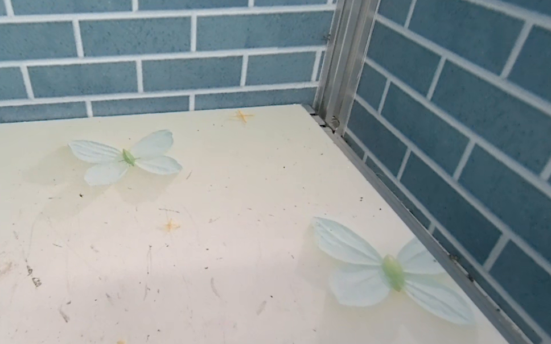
How far is the surface at (31, 249) from me, looking through this camera? ~23.8 cm.
So how far away from us is the surface at (51, 248) in this picture? ~24.3 cm.
Has the surface at (534, 30) got more than 20 cm of space between it and the camera? Yes.
